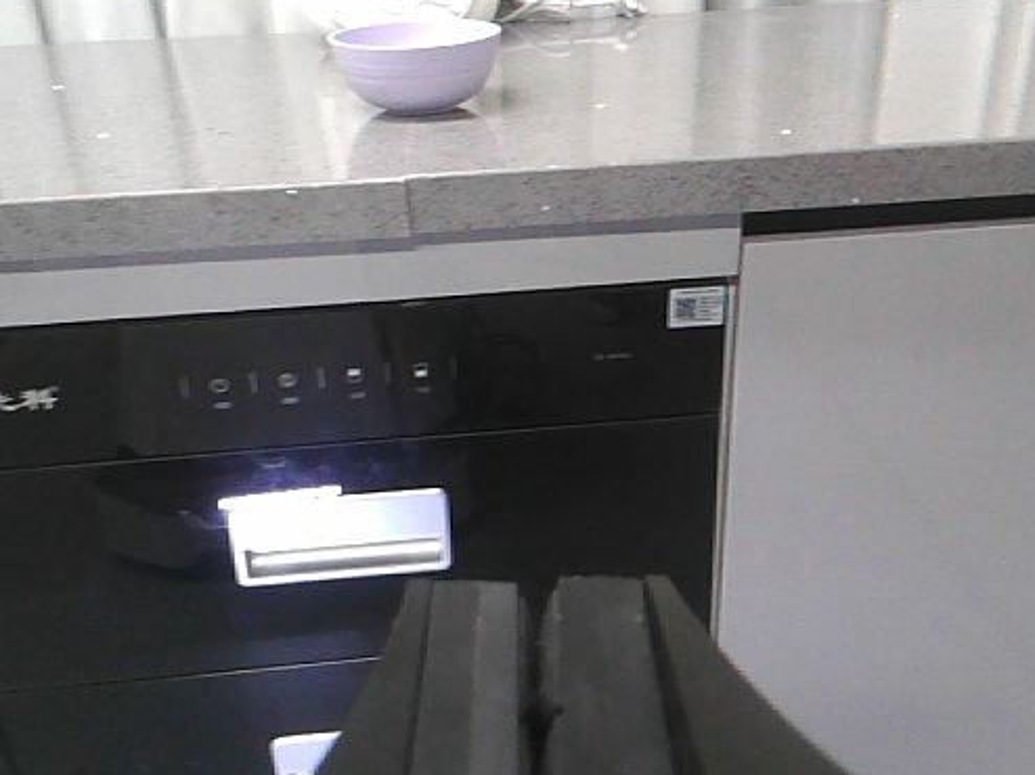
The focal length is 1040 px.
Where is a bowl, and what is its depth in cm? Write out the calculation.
Position in the image: (413, 68)
Edges: (340, 67), (491, 67)
Size in pixels = 491 − 340 = 151 px
Real size ≈ 11.4 cm
Distance = focal length × real size ÷ size in pixels = 1040 × 11.4 ÷ 151 = 78.5 cm
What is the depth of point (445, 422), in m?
0.765
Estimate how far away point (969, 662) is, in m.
0.921
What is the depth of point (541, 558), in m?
0.827
